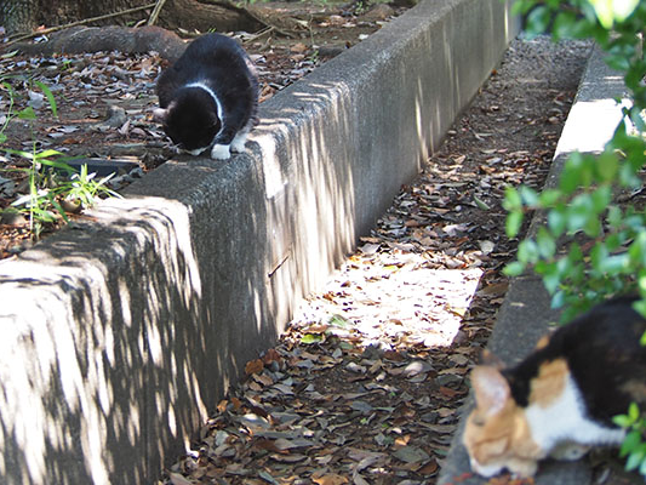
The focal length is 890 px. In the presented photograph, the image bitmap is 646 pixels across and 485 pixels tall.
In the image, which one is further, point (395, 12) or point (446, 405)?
point (395, 12)

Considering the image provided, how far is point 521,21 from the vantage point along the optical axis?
47.0ft

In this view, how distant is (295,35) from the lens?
29.9ft

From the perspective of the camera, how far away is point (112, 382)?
11.5 ft

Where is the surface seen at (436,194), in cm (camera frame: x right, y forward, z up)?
(96, 755, 41)

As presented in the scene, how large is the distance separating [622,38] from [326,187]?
154 inches

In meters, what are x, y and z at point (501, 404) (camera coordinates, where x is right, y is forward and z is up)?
(0.50, 2.50, -0.45)

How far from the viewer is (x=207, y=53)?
4.96m

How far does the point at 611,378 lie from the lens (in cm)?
237

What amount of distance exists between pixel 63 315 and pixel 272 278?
2.12m

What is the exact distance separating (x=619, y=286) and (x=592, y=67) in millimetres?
6177

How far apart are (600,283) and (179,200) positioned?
2126mm

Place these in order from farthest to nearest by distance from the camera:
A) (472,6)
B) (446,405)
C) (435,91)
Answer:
1. (472,6)
2. (435,91)
3. (446,405)

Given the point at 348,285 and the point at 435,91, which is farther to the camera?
the point at 435,91

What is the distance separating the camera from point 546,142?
8.65m

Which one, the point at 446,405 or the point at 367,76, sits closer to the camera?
the point at 446,405

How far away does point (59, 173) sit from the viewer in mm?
4884

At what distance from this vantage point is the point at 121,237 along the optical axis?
3640 mm

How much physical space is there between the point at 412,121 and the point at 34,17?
3.99m

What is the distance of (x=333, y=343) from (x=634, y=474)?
9.29ft

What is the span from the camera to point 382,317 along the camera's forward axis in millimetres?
5553

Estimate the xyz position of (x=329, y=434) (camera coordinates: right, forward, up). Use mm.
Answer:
(30, 4478, -967)

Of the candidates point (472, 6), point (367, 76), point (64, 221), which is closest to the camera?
point (64, 221)
